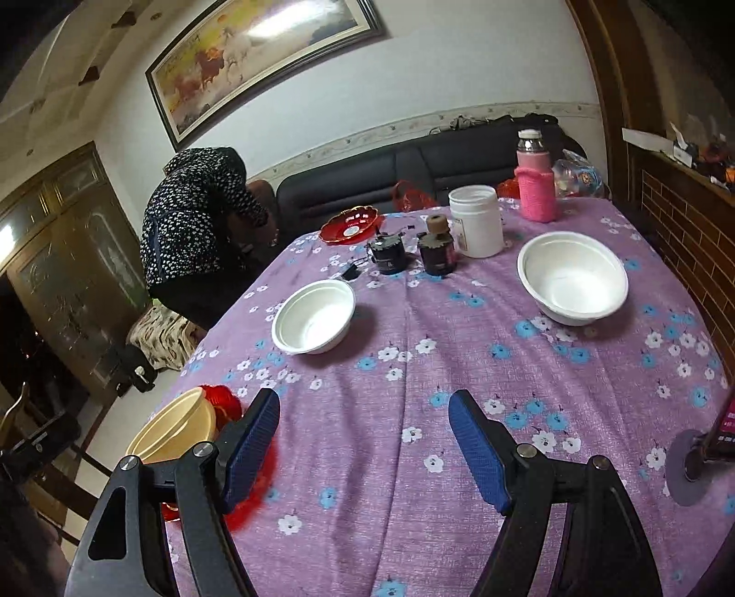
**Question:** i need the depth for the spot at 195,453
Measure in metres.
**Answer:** 0.071 m

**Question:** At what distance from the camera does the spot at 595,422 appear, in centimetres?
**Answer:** 18.5 cm

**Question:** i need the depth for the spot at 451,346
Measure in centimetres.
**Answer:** 32.7 cm

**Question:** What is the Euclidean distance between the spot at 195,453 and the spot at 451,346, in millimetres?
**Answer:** 302 mm

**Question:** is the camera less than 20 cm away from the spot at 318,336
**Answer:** nope

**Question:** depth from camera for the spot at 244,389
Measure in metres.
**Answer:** 0.393 m

